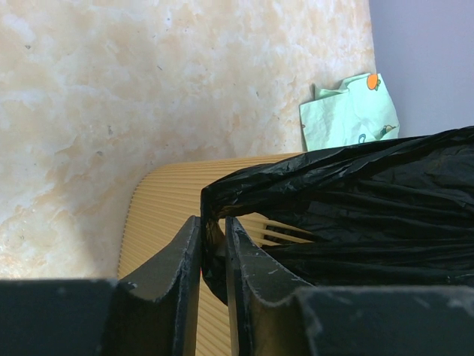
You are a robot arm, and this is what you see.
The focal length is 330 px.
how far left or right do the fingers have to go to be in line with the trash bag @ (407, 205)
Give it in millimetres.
right 88
